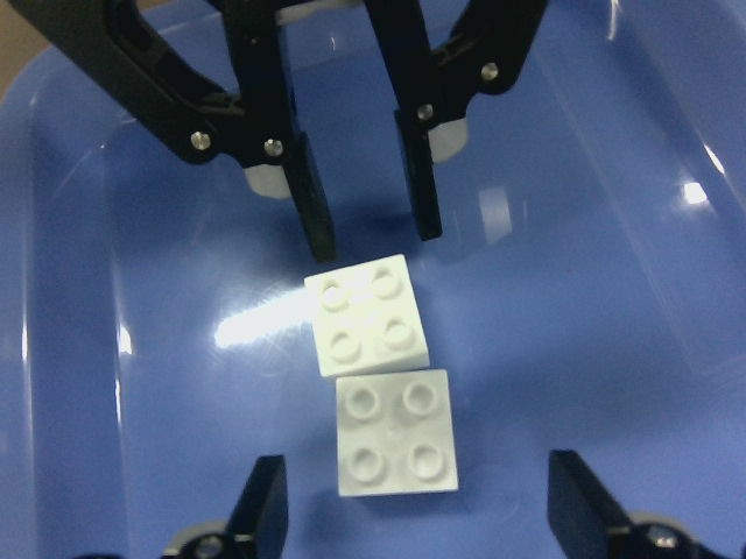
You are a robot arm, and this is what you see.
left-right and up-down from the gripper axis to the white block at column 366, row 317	0.6 inches left and 1.8 inches up.
